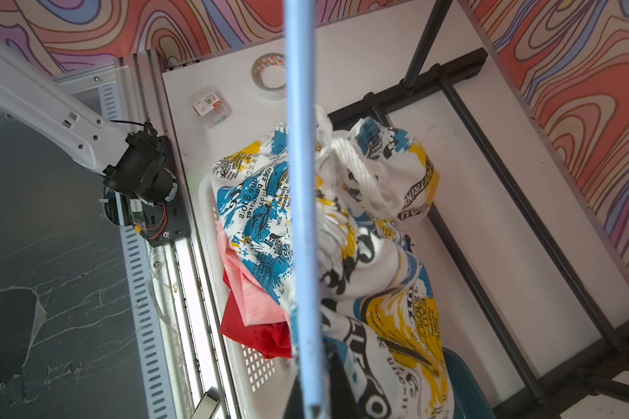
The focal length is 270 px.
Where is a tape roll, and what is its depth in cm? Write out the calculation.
Pixel: (272, 60)
Edge pixels: (268, 53), (268, 99)
Size in pixels = 99 - 53 = 46 px
Actual size ≈ 10.0 cm
Distance = focal length × actual size / size in pixels = 270 × 10.0 / 46 = 58.7 cm
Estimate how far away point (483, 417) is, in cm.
36.9
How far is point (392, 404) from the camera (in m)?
0.115
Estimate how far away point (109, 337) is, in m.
0.433
